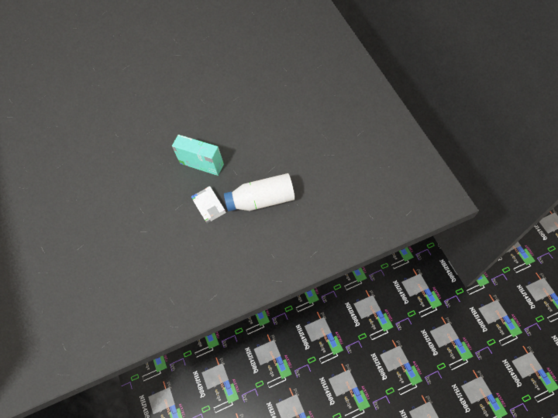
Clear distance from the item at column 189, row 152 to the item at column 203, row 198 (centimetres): 2.8 cm
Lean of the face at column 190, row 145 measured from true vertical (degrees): 90 deg
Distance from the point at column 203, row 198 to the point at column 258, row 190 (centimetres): 9.8 cm
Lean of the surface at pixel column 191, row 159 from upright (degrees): 0 deg
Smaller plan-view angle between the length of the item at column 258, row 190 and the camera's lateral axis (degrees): 14 deg
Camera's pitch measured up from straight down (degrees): 26 deg
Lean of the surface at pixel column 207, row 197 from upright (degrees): 90 deg
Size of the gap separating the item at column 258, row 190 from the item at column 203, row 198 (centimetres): 0.5 cm
